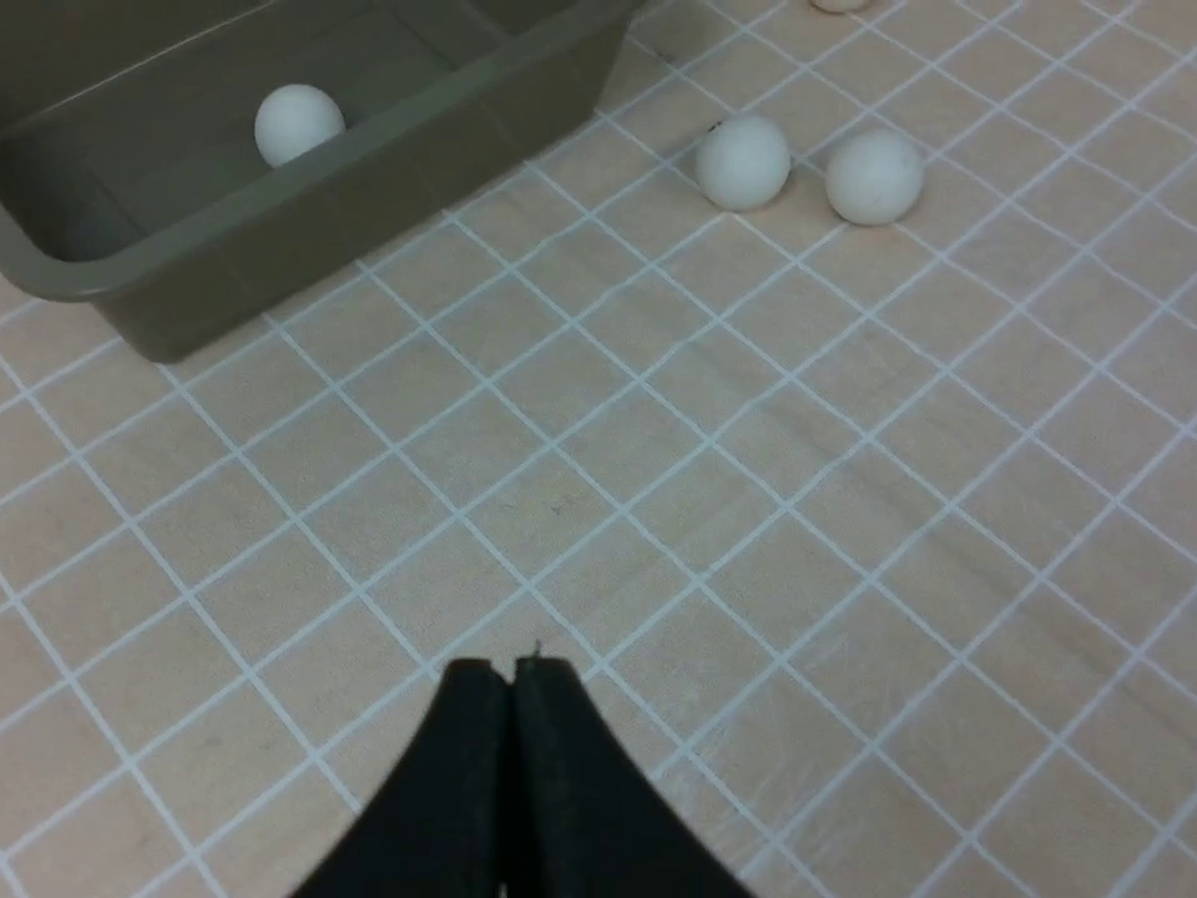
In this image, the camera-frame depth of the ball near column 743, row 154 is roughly 47.6 cm.
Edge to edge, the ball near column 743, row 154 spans 3.9 cm.
